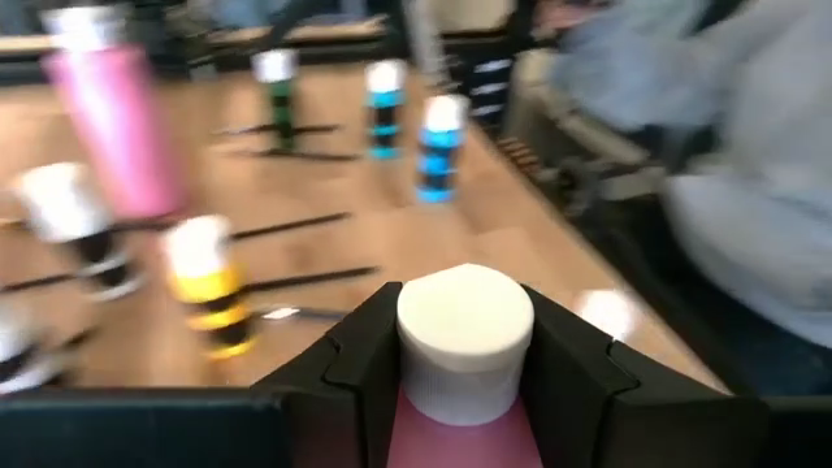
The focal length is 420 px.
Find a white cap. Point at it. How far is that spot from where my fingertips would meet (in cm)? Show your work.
Where the fingertips would meet: pixel (457, 311), depth: about 11.0 cm
White cap: pixel (273, 63), depth: about 41.2 cm
Ahead = object depth - fingertip depth = 41.2 - 11.0 = 30.2 cm
Right of the fingertips: about -15.3 cm
Down from the fingertips: about -19.1 cm
Straight-line distance = sqrt(ahead^2 + right^2 + down^2) = sqrt(30.2^2 + (-15.3)^2 + (-19.1)^2) = 38.9 cm
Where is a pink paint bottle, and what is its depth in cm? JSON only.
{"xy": [96, 66], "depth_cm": 28.4}
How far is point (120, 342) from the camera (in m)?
0.283
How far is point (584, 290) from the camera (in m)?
0.354
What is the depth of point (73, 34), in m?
0.278
